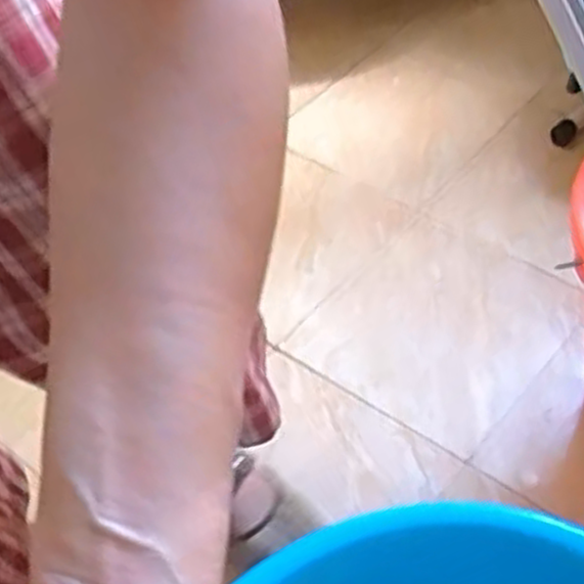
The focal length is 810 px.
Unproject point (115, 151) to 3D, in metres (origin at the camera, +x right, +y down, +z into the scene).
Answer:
(-0.052, -0.041, 0.265)

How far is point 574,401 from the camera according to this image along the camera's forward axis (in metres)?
0.925

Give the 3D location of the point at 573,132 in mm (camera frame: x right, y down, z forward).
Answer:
(415, -234, 1180)

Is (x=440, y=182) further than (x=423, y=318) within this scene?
Yes

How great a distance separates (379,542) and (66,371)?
1.652 feet

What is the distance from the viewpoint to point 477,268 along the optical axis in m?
1.070

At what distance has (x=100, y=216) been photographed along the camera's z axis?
0.866 ft

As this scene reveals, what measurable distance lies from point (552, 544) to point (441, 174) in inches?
26.57

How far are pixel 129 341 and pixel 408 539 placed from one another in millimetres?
509

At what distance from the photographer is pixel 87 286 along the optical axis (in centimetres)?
26.0

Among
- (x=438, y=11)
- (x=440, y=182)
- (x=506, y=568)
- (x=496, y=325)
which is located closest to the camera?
(x=506, y=568)

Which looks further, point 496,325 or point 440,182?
point 440,182

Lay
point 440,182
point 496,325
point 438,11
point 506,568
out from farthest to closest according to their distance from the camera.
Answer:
point 438,11 > point 440,182 > point 496,325 > point 506,568

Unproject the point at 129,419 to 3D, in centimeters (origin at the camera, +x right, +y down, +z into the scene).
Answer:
(-4.6, 3.7, 23.8)

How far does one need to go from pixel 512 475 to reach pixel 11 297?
22.11 inches

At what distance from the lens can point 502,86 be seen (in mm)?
1327

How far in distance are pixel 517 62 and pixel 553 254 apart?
0.382m

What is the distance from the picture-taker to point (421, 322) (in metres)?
1.042

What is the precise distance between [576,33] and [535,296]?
0.402 meters

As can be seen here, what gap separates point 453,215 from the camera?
3.716 ft

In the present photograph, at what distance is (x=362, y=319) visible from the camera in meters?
1.068

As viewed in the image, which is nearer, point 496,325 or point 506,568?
point 506,568

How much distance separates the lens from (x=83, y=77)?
0.888 feet
